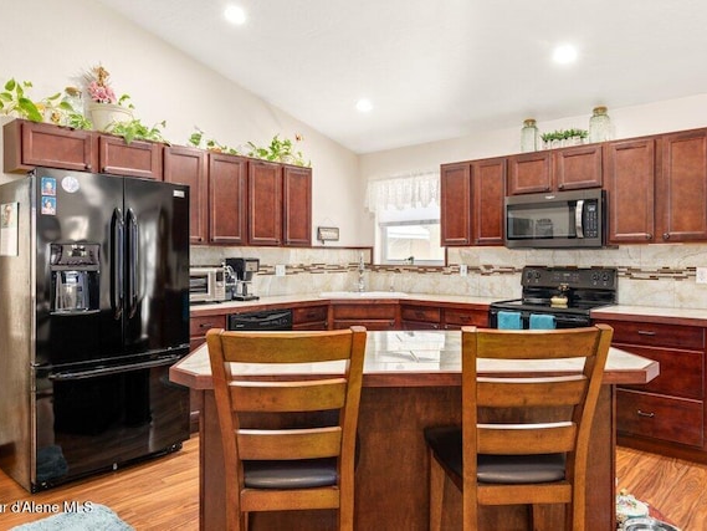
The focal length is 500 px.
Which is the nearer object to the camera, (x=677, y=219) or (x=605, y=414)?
(x=605, y=414)

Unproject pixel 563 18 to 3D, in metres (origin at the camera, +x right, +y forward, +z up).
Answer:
(1.29, 3.06, 1.51)

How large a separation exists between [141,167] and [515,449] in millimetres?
3145

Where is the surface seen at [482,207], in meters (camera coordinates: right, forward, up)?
(1.15, 4.45, 0.52)

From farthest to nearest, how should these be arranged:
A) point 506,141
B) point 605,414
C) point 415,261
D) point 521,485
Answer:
point 415,261
point 506,141
point 605,414
point 521,485

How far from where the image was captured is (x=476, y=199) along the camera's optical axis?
449 centimetres

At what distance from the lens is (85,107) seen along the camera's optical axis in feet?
12.0

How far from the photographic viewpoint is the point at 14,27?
3.33 m

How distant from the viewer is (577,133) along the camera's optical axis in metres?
3.96

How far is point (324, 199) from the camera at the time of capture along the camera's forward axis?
17.8 feet

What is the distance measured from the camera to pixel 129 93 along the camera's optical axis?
3899mm

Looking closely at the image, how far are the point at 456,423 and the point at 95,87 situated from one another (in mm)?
3367

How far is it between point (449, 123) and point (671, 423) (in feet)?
9.97

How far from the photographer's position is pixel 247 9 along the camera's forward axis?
3479 mm

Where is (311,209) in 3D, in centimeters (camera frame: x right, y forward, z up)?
(-41, 494, 55)

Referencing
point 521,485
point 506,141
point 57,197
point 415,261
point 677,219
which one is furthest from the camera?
point 415,261

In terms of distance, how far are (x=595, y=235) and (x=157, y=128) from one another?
11.6 ft

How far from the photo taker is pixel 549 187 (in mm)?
4029

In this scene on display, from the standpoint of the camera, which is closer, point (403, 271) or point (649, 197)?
point (649, 197)

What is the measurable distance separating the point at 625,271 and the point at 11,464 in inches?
175

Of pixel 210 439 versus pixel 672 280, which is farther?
pixel 672 280

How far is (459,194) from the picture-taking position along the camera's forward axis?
460 centimetres

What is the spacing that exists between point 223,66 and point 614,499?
4.19 m
